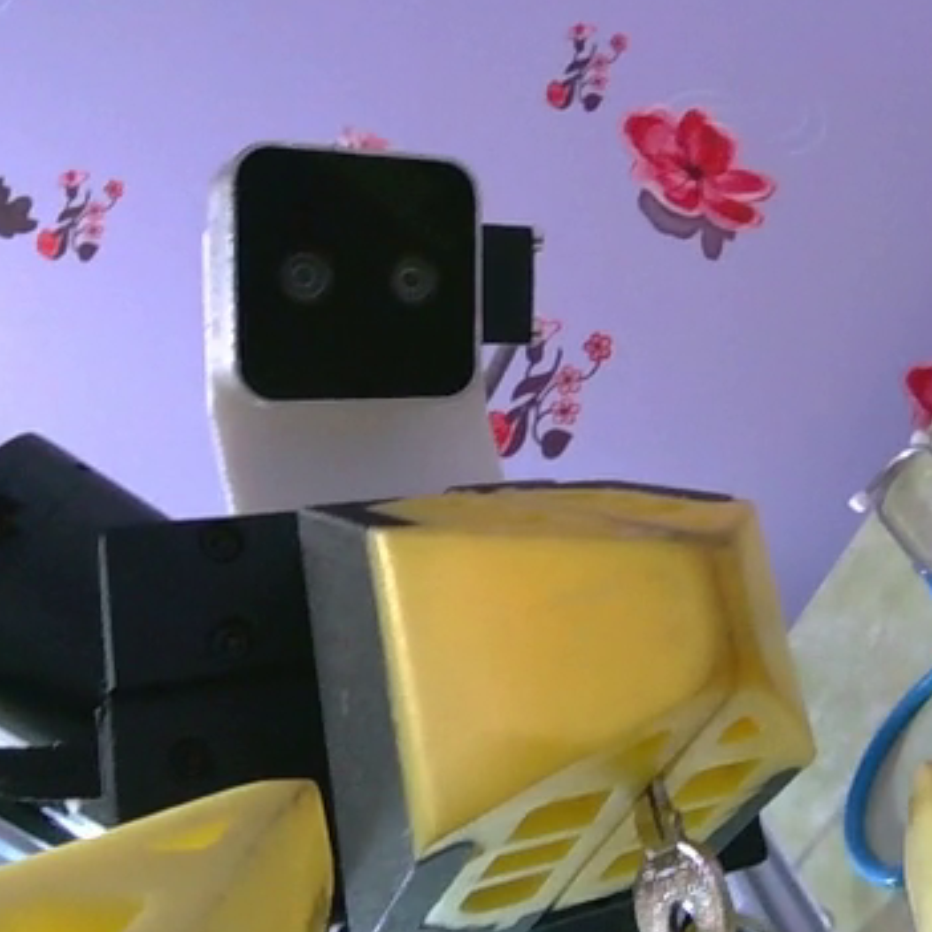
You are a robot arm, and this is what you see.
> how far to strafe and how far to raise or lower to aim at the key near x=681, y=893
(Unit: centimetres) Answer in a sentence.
Go 0.7cm to the right and 1.8cm down.
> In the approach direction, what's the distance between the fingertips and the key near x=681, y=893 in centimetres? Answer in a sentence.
It's 0.8cm.
